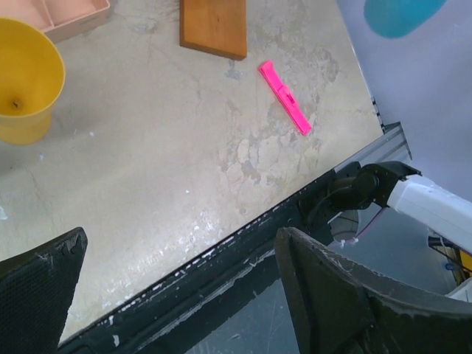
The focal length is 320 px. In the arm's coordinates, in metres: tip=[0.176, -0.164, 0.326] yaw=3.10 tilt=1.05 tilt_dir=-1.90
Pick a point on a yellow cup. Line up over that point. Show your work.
Yellow cup: pixel (4, 66)
Where the gripper would land: (91, 229)
Gap right in the image ≈ -0.107 m
Gap up in the image ≈ 0.157 m
Image right, in the arm's axes = (cos(yaw), sin(yaw)) = (cos(3.10), sin(3.10)) = (-0.999, 0.042)
Image up, in the arm's axes = (-sin(yaw), cos(yaw)) = (-0.042, -0.999)
Move = gap right × image right + gap up × image up = -0.107 × (-0.999, 0.042) + 0.157 × (-0.042, -0.999) = (0.100, -0.161) m
Target = tip + move = (0.176, -0.164) + (0.100, -0.161) = (0.276, -0.325) m
Distance to move = √(0.100² + (-0.161)²) = 0.190 m
Lined up already (within 0.02 m)? 0.190 ≥ 0.02, so no
